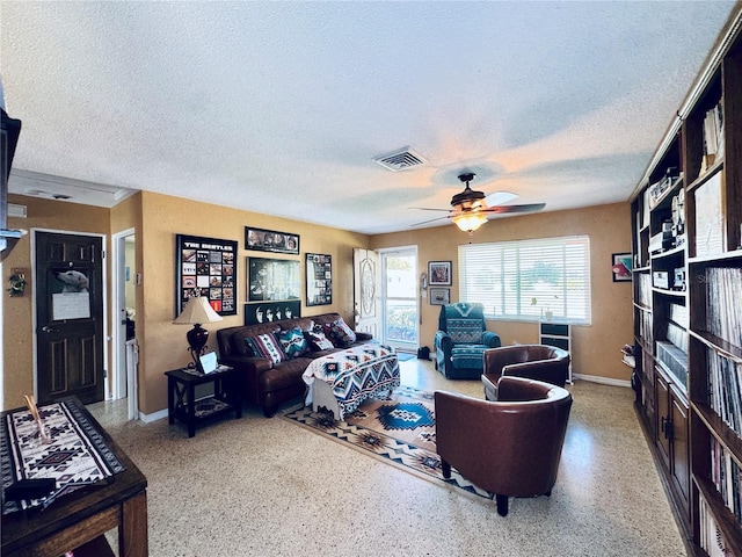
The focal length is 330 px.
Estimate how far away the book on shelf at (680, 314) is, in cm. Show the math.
Edges: (670, 303), (686, 328)
Real size ≈ 22.4 cm
Apparent size = sqrt((686 - 670)^2 + (328 - 303)^2) = 30 px
Depth = focal length * real size / apparent size = 330 * 22.4 / 30 = 246.4 cm
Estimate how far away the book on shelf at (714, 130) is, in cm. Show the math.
Edges: (720, 101), (708, 168)
Real size ≈ 33.1 cm
Apparent size = sqrt((720 - 708)^2 + (168 - 101)^2) = 68 px
Depth = focal length * real size / apparent size = 330 * 33.1 / 68 = 160.6 cm
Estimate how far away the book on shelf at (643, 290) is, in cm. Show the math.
Edges: (643, 272), (644, 308)
Real size ≈ 37.2 cm
Apparent size = sqrt((644 - 643)^2 + (308 - 272)^2) = 36 px
Depth = focal length * real size / apparent size = 330 * 37.2 / 36 = 341.0 cm
